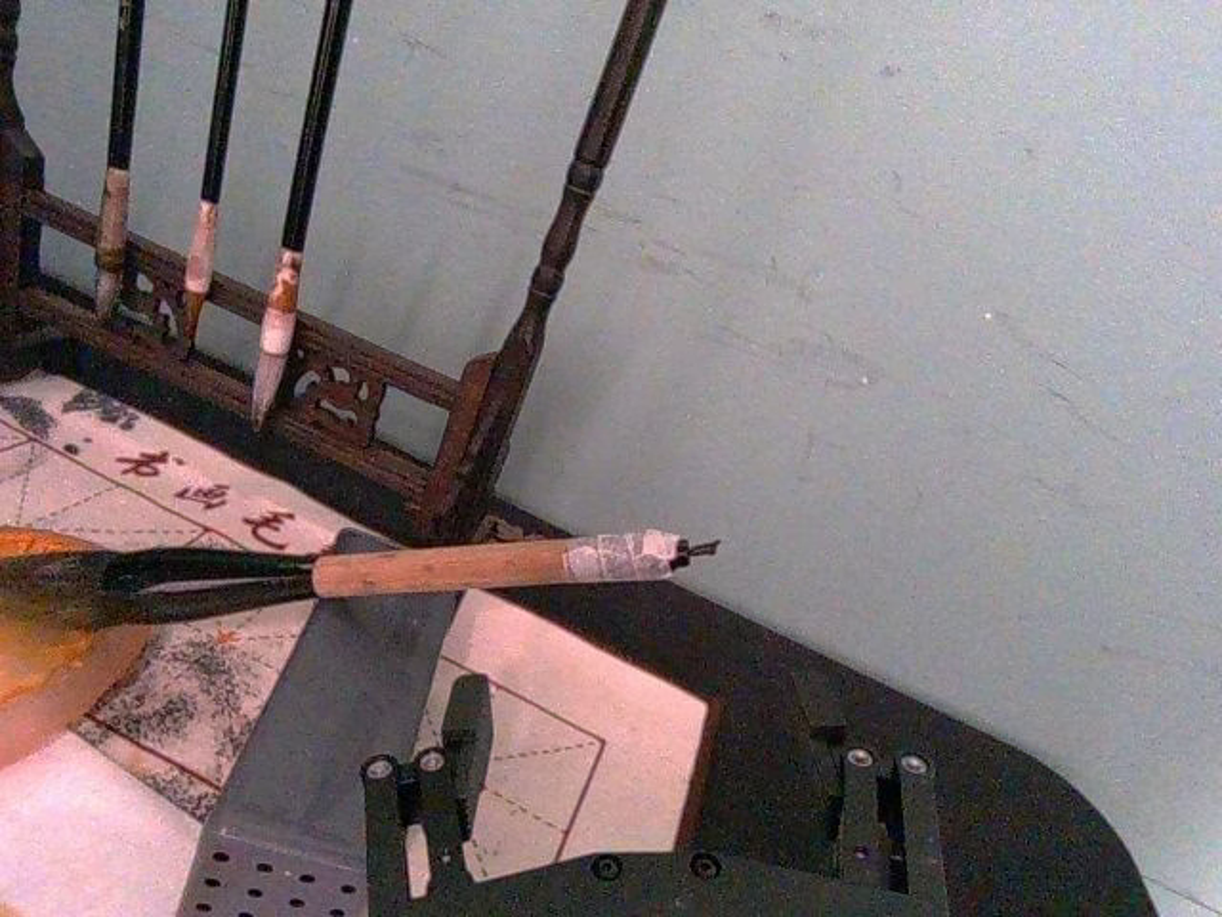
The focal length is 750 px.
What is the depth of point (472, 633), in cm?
34.6
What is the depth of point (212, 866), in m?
0.172
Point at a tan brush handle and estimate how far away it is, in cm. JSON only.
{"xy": [638, 554], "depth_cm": 21.5}
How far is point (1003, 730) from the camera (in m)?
0.432
